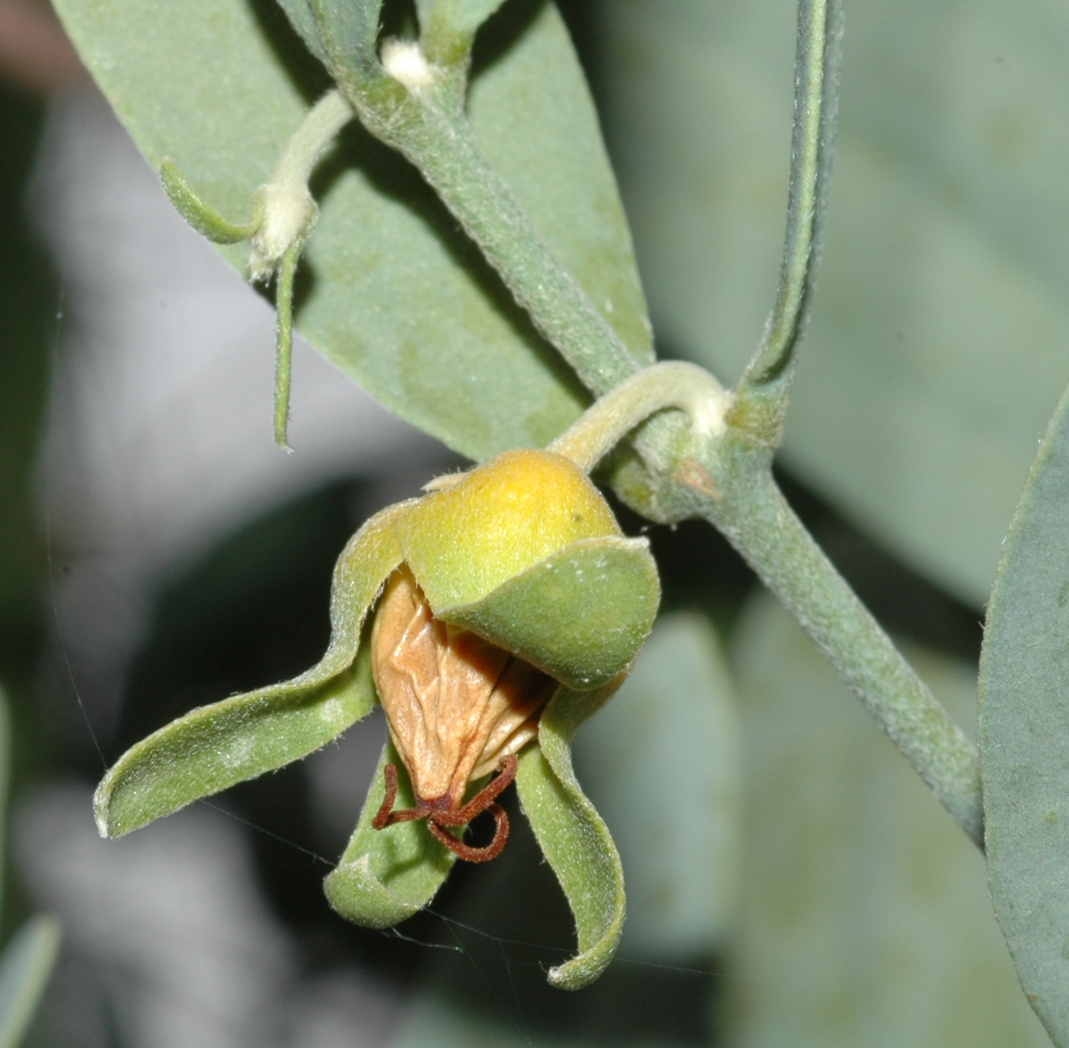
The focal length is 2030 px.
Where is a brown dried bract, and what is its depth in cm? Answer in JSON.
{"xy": [448, 697], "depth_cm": 7.2}
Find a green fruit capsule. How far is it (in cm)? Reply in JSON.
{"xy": [449, 690], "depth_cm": 7.2}
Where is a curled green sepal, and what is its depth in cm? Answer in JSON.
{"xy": [259, 710], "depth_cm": 7.2}
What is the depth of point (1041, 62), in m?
0.102
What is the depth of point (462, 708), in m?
0.073
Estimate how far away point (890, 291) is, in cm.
10.8
